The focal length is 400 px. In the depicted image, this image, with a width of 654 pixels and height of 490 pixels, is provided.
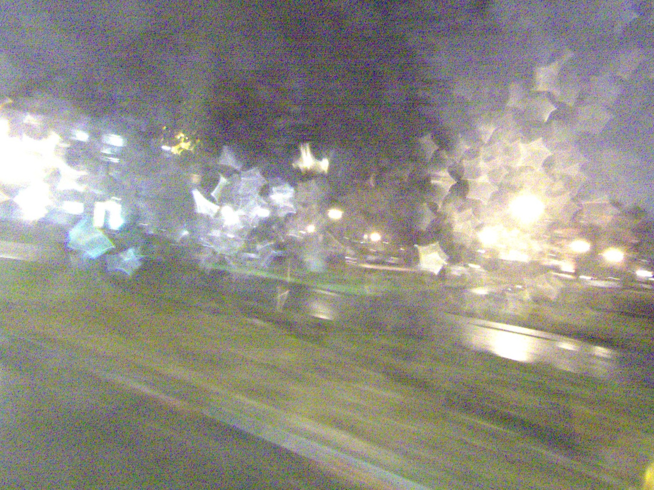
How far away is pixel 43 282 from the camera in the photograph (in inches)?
334

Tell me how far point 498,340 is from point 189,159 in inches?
266

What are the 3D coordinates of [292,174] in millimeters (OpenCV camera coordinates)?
(-1829, -3573, 21434)

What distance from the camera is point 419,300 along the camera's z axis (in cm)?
1289

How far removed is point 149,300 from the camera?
23.1 ft

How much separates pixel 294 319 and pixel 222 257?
13012mm

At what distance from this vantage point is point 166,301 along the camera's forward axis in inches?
273

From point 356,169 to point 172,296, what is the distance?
718 cm

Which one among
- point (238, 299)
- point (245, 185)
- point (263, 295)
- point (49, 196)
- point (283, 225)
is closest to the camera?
point (238, 299)

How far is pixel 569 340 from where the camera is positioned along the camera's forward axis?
898 centimetres

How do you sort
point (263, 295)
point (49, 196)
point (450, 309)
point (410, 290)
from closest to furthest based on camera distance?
point (263, 295)
point (450, 309)
point (410, 290)
point (49, 196)

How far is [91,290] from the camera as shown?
810cm

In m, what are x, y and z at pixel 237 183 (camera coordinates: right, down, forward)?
(-4.80, -3.19, 21.76)

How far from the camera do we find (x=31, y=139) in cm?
4552

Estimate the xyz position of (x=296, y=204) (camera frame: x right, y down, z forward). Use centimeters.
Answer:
(-193, -246, 2594)

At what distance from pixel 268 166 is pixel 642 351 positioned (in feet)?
71.1

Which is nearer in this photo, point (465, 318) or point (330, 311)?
point (330, 311)

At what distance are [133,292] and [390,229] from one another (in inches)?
810

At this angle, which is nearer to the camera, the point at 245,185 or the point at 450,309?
the point at 450,309

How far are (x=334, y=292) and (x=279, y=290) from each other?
1.80m

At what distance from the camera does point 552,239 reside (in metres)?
74.6

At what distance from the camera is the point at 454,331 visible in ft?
28.1

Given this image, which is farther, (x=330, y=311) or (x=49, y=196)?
(x=49, y=196)
